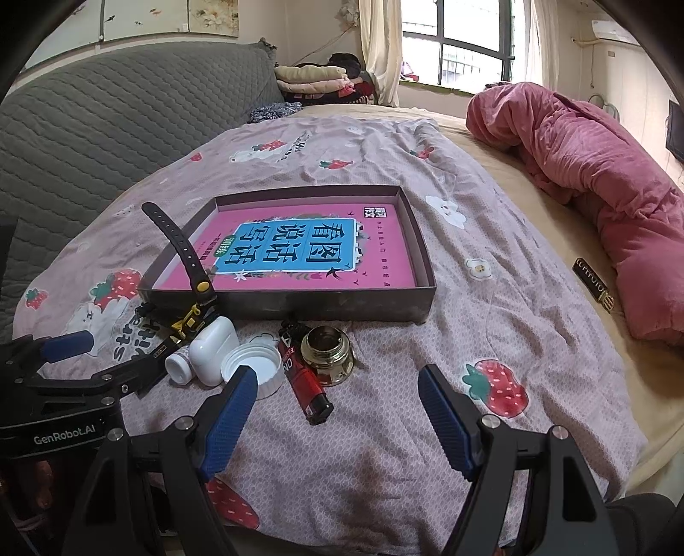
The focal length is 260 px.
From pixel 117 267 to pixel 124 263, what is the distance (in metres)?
0.014

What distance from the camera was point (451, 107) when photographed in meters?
2.044

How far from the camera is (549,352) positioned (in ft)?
0.613

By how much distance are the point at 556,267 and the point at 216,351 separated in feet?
1.389

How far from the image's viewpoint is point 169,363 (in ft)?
0.588

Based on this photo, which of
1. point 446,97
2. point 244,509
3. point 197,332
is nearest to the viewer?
point 244,509

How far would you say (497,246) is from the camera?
1.008ft

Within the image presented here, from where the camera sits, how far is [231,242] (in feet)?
1.070

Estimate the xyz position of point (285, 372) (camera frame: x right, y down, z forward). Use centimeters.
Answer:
(-4.3, 5.8, 20.0)

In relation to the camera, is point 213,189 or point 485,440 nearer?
point 485,440

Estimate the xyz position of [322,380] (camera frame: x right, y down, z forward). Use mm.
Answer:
(-13, 61, 193)

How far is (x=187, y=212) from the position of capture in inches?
15.82

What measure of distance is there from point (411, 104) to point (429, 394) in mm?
2979

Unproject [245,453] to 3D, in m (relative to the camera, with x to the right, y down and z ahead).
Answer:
(-0.066, 0.109, 0.154)

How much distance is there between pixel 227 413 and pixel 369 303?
0.153 meters

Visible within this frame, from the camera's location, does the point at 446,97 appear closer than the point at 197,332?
No

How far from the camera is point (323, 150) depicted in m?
0.580

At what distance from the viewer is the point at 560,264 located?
289mm

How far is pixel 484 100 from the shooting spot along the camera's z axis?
25.33 inches

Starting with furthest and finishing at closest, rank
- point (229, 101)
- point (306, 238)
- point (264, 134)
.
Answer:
point (229, 101), point (264, 134), point (306, 238)

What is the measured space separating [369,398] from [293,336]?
0.080 meters

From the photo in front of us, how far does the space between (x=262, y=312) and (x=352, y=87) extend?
200.6cm

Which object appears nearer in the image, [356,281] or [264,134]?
[356,281]
